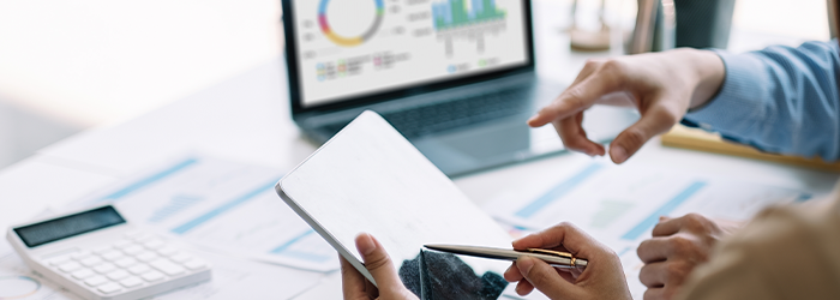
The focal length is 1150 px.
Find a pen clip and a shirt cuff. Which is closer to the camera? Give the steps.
Pen clip: pixel (555, 253), depth ≈ 90.9 cm
Shirt cuff: pixel (732, 97), depth ≈ 117.3 cm
Compare the depths: 90.9 < 117.3
Answer: pen clip
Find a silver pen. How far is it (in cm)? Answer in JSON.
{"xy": [515, 255], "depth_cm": 90.7}
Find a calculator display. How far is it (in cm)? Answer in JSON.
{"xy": [69, 226], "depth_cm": 106.2}
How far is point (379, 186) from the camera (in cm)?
95.9
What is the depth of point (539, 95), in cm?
143.4
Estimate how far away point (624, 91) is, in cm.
110.2
